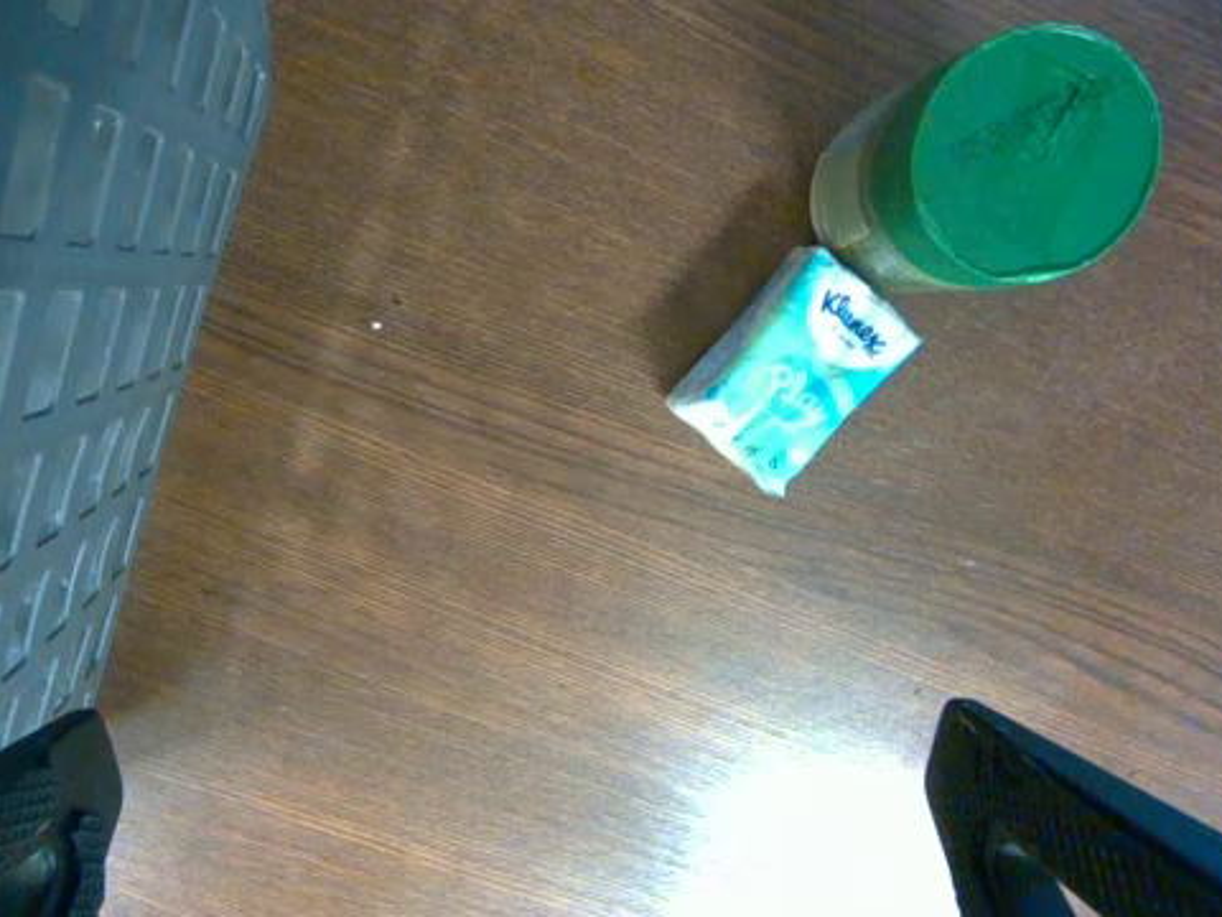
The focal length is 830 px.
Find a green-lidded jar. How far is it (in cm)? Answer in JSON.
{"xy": [981, 182], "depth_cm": 21.6}
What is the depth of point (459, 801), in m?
0.344
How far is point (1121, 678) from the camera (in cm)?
33.2
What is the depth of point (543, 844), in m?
0.348
